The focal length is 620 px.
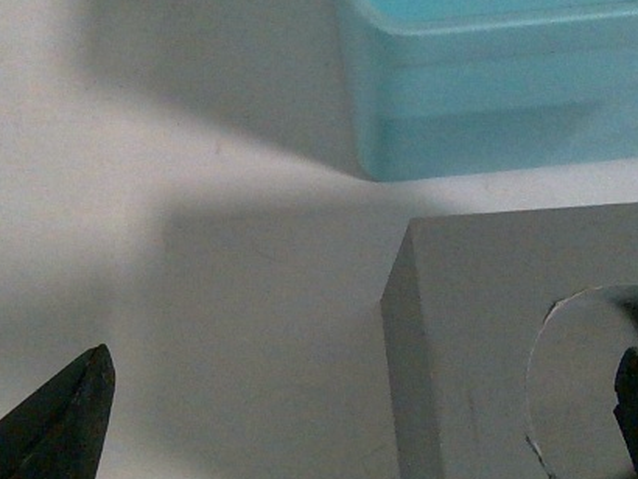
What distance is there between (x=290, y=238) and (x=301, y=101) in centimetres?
5.8

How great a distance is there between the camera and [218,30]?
259 mm

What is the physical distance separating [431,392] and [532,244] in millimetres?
40

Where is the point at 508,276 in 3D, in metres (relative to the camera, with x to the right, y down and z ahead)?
(0.041, 0.008, 0.138)

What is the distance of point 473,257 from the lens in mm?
140

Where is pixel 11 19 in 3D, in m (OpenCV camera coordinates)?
(-0.134, -0.096, 0.261)

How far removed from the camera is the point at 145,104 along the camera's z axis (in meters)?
0.247

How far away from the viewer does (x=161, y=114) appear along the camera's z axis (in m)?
0.246

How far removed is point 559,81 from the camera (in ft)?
0.537

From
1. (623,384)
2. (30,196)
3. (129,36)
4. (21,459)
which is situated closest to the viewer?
(21,459)

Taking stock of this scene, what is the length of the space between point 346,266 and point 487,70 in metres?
0.093

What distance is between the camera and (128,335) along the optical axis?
0.711 feet

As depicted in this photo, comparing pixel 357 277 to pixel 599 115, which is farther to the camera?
pixel 357 277

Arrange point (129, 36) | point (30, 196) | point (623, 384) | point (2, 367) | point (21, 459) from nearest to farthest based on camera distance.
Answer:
1. point (21, 459)
2. point (623, 384)
3. point (2, 367)
4. point (30, 196)
5. point (129, 36)

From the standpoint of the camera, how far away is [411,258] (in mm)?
146

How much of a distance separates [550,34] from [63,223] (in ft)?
0.585

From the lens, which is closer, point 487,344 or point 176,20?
point 487,344

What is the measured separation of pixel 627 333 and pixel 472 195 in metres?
0.097

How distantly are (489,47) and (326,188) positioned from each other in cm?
10.2

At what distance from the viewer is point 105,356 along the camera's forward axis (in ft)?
0.318

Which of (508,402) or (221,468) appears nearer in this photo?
(508,402)

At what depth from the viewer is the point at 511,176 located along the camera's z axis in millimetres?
235

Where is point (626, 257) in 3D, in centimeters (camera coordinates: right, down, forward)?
(6.8, 0.4, 13.9)
